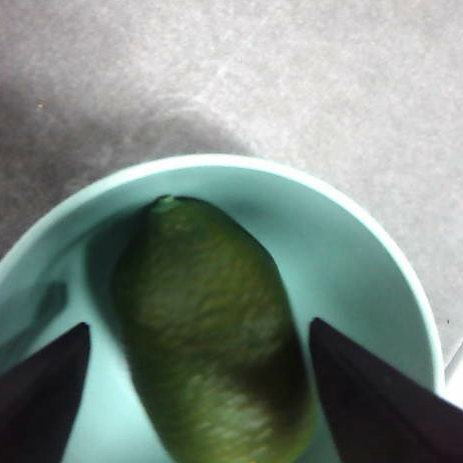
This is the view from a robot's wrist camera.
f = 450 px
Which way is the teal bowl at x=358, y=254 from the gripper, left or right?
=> Right
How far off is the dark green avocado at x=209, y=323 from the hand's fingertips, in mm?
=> About 15 mm
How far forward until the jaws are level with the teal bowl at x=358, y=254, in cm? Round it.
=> About 1 cm
